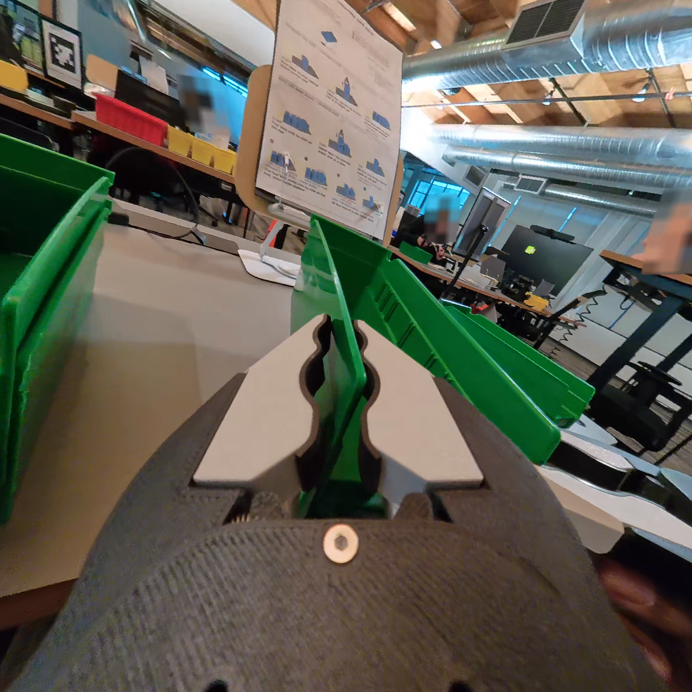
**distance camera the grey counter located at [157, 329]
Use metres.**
0.32 m

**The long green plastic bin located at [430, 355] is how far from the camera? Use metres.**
0.22 m

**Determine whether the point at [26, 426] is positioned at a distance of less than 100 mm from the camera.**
No

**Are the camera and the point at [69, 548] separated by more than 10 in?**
No

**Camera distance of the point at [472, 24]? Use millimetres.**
3882 mm

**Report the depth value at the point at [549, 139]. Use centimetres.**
465 cm

